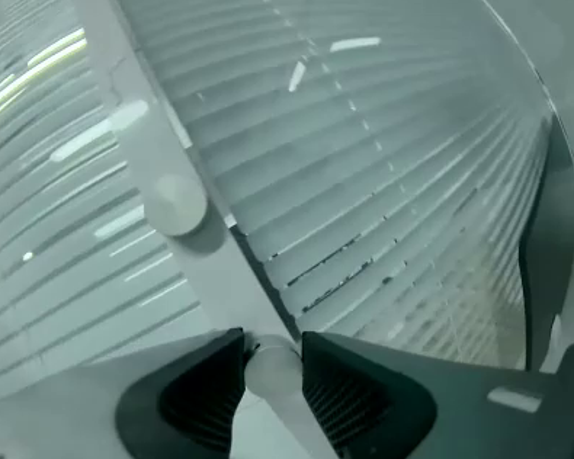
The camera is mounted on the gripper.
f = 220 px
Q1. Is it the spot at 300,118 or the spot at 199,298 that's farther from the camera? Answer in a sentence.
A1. Comparing how far the spot at 300,118 and the spot at 199,298 are from the camera, the farther is the spot at 300,118.

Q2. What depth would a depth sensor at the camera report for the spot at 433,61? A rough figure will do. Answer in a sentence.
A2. The estimated depth of the spot at 433,61 from the camera is 0.23 m.

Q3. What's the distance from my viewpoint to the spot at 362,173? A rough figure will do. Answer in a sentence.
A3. In camera coordinates, the spot at 362,173 has a depth of 0.18 m.

